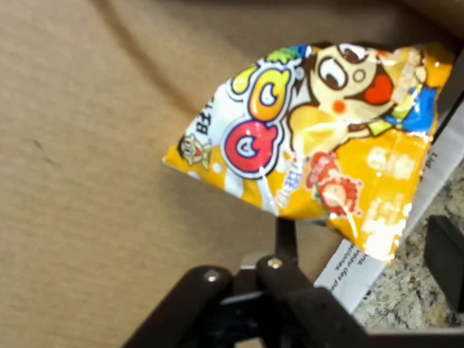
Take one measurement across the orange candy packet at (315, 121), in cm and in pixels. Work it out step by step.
Actual span ≈ 6.5 cm
Edge pixels: (275, 215), (348, 44)
Apparent span = √((348 - 275)² + (215 - 44)²) = 186 px
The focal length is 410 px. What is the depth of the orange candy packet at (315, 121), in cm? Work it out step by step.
Depth = focal length × actual span / apparent span = 410 × 6.5 / 186 = 14.3 cm
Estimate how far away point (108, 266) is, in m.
0.203
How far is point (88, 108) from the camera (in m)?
0.167
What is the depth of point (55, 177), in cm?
17.8
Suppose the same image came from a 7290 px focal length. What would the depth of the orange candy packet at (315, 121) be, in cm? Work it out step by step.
Depth = focal length × actual span / apparent span = 7290 × 6.5 / 186 = 254.8 cm
